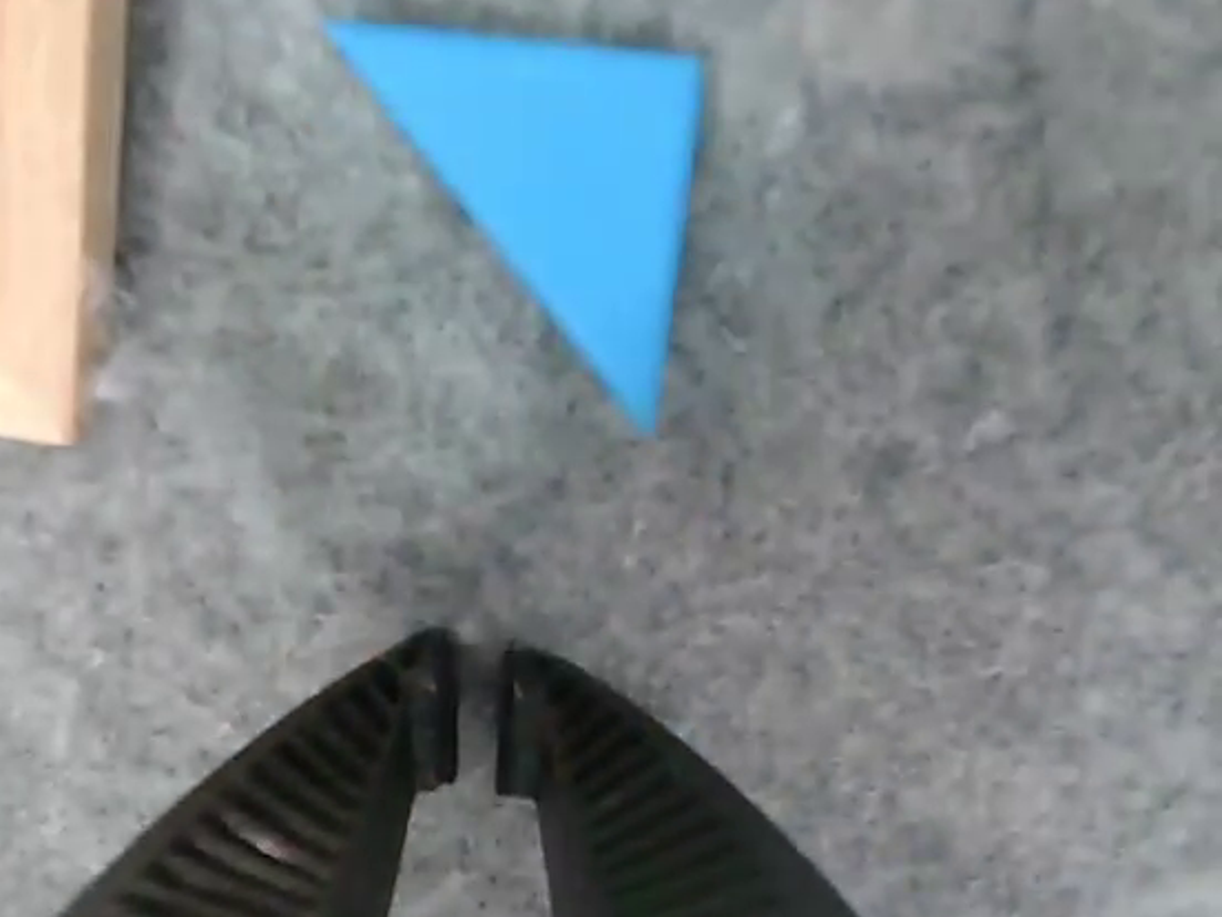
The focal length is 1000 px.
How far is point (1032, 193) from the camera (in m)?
0.101
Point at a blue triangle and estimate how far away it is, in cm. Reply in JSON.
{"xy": [570, 162], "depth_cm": 9.1}
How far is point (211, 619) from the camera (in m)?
0.115
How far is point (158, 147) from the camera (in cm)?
9.9
